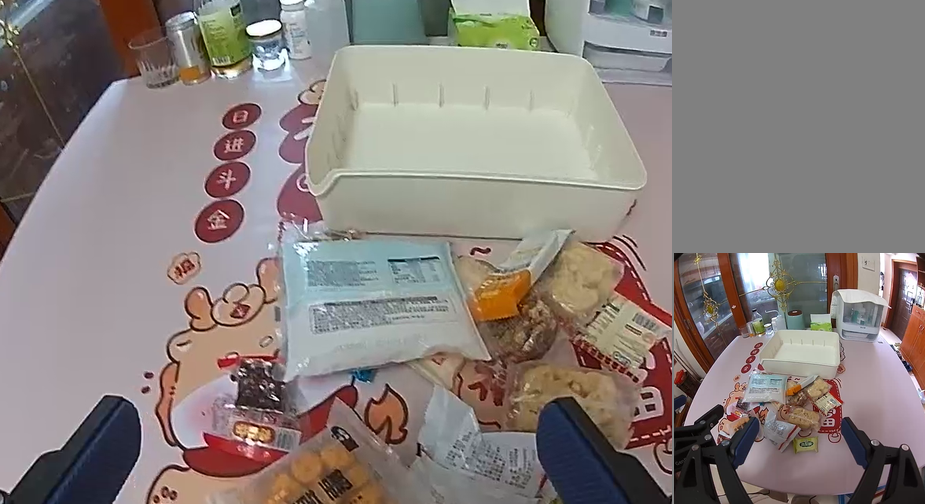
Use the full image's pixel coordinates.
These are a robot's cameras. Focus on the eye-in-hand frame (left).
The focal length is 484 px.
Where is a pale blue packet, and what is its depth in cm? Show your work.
Location: (372, 302)
Endpoints: (282, 308), (463, 289)
Apparent span = √((463 - 282)² + (308 - 289)²) = 182 px
Actual span ≈ 14.0 cm
Depth = focal length · actual span / apparent span = 484 · 14.0 / 182 = 37.2 cm
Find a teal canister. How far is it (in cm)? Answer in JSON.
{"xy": [387, 4], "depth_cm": 60.8}
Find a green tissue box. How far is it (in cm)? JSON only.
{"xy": [493, 27], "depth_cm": 61.2}
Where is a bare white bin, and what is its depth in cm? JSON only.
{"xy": [474, 194], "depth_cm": 39.7}
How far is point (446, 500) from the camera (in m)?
0.268
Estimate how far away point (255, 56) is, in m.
0.736
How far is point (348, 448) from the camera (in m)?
0.298
